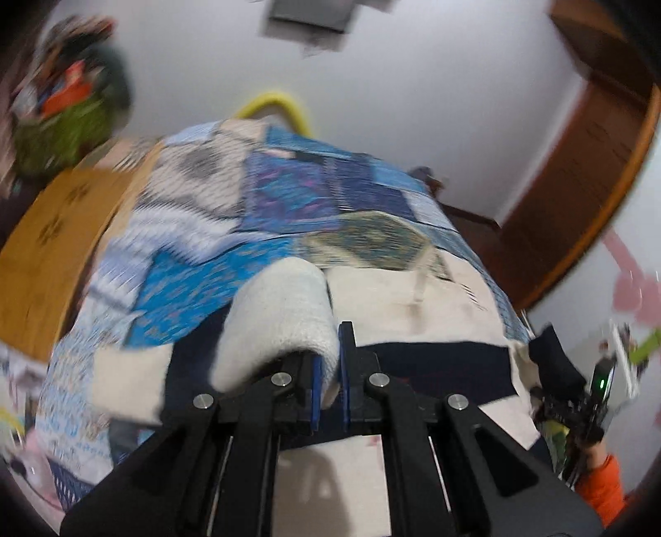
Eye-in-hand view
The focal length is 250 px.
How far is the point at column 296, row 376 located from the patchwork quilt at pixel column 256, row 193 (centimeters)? 45.9 cm
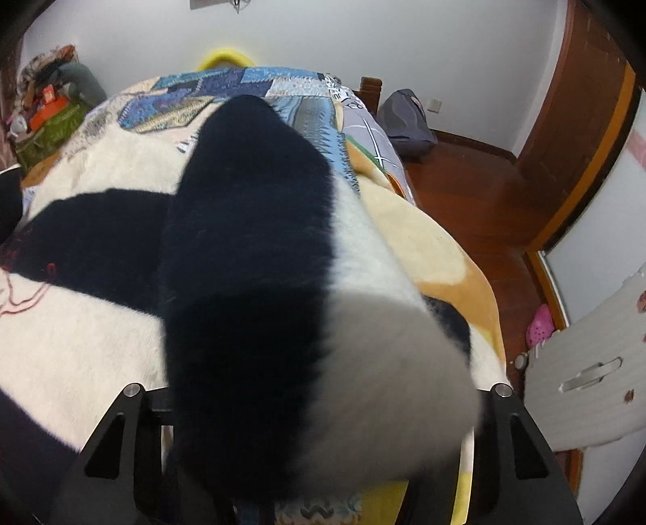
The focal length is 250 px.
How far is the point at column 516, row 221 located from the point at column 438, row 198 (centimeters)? 53.6 cm
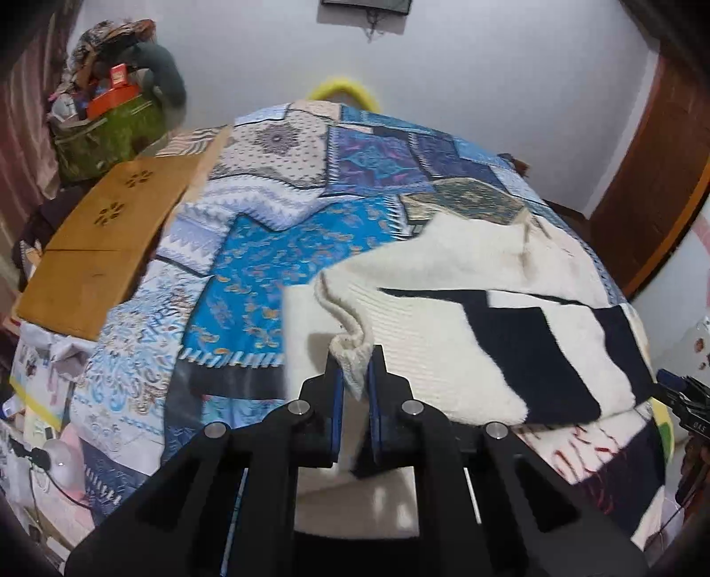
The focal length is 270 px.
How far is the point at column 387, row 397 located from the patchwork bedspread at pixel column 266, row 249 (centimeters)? 33.0 cm
